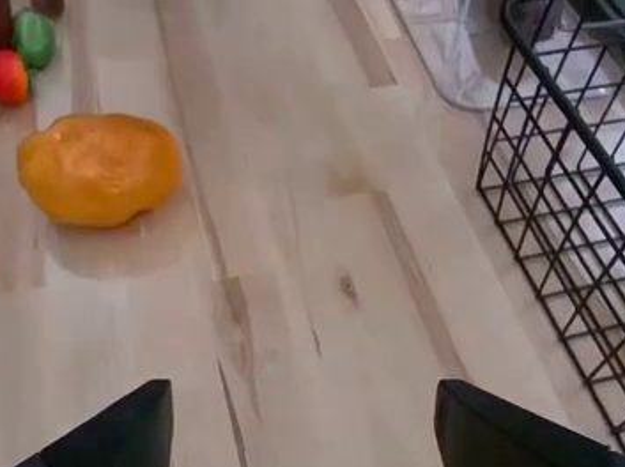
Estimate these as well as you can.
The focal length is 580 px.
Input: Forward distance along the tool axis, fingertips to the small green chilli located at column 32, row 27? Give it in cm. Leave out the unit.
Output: 35.6
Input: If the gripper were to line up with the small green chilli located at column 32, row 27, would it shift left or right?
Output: left
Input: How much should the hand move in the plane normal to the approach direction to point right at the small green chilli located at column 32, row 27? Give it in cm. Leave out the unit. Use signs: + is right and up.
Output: [-17.6, 10.4]
